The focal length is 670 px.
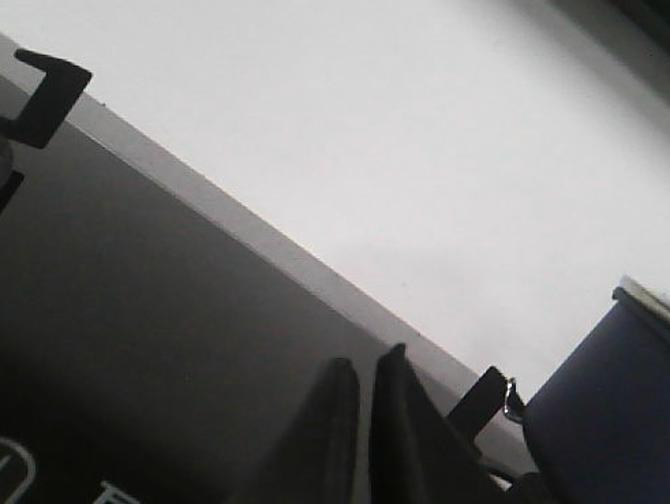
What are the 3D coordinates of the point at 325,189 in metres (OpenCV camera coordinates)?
(-0.008, -0.052, 0.558)

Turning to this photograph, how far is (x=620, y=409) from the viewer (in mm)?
280

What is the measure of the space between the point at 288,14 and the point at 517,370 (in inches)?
14.28

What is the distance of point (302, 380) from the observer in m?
0.380

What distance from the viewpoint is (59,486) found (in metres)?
0.221

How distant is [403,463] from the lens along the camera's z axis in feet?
0.255

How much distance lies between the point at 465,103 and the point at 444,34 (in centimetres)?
5.6

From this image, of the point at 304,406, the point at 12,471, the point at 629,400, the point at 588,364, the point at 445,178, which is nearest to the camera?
the point at 304,406

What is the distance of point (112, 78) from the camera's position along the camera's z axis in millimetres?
535

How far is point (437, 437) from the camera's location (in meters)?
0.081

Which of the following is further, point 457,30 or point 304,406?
point 457,30

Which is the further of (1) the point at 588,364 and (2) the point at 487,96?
(2) the point at 487,96

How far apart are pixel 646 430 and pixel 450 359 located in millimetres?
318

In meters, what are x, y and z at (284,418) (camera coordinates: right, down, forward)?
(-0.024, 0.081, 0.337)

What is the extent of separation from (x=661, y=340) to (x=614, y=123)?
31.3 cm

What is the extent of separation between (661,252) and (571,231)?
0.269 ft

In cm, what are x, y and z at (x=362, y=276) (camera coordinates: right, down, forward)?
(2.4, 2.1, 58.1)

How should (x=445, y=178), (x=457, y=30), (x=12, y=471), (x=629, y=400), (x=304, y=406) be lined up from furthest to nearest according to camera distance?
1. (x=445, y=178)
2. (x=457, y=30)
3. (x=629, y=400)
4. (x=12, y=471)
5. (x=304, y=406)

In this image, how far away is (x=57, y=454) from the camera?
0.232 meters

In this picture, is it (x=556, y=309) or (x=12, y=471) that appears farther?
(x=556, y=309)

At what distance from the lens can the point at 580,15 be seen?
1.684ft

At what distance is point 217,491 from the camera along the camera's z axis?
266 millimetres

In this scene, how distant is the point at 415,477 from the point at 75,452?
0.195 m
